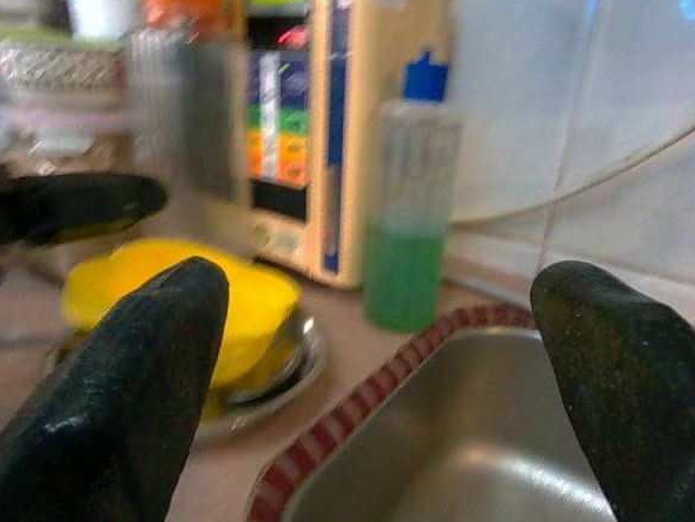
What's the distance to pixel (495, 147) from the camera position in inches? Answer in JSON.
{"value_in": 18.9}
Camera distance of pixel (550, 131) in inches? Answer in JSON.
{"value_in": 17.7}
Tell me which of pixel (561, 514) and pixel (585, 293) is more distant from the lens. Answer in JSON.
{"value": "pixel (561, 514)"}
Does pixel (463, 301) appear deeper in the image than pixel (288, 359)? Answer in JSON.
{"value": true}
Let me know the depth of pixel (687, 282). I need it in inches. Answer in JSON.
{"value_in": 16.5}
